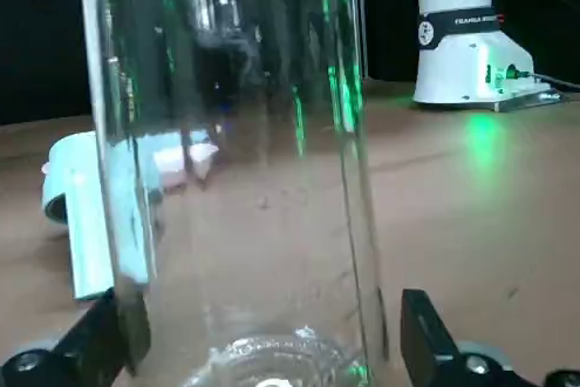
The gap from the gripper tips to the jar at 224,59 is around 8.8 cm.
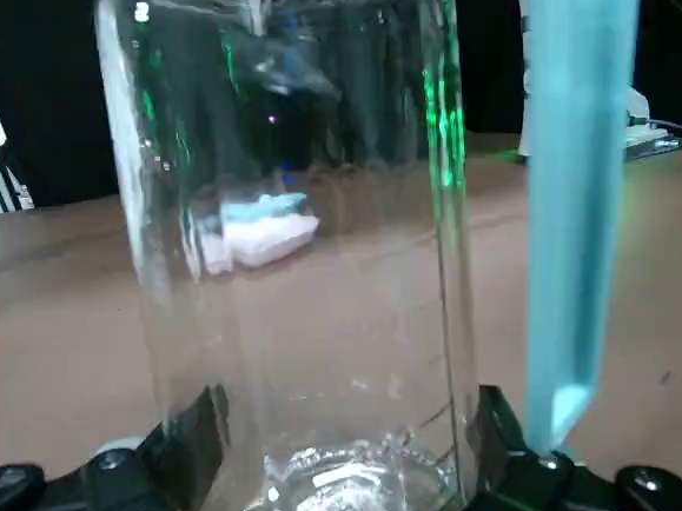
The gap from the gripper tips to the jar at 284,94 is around 10.2 cm.
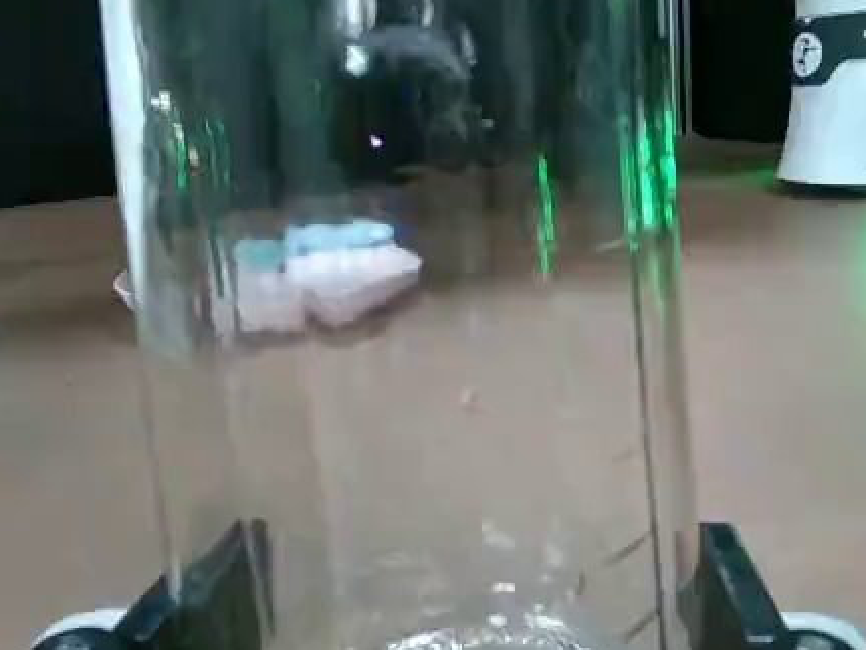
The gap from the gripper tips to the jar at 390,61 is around 10.0 cm.
